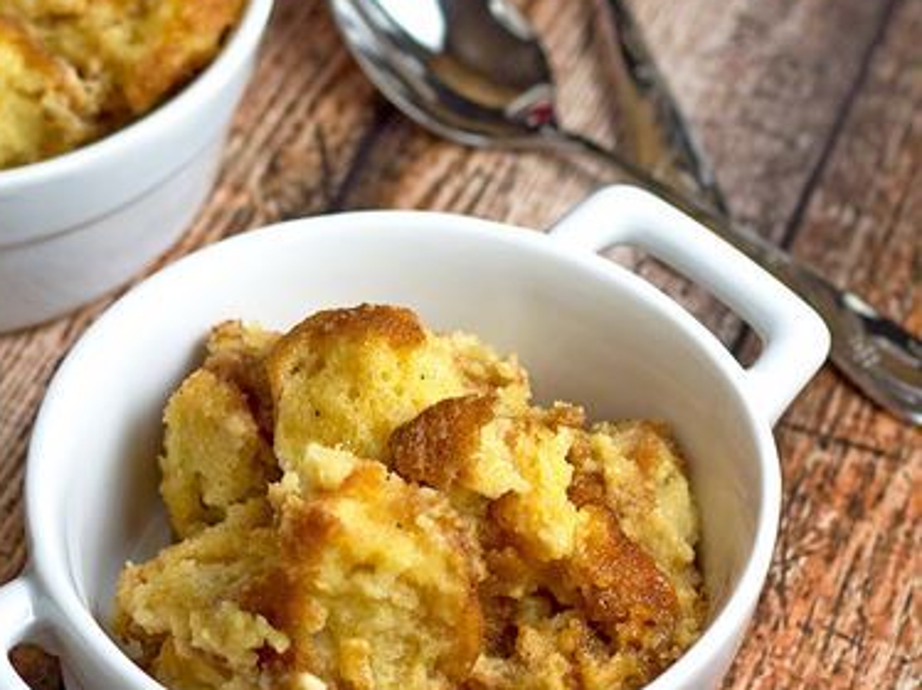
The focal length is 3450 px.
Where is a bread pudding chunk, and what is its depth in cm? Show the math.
Pixel: (405, 540)
Edges: (168, 511), (701, 585)
Size in the image = sqrt((701 - 168)**2 + (585 - 511)**2) = 538 px
Physical size ~ 8.6 cm
Depth = focal length * physical size / size in the image = 3450 * 8.6 / 538 = 55.1 cm
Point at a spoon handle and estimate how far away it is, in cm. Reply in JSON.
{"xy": [647, 87], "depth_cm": 70.3}
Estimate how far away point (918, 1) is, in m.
0.736
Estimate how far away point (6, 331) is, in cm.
65.8
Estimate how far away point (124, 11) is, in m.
0.650
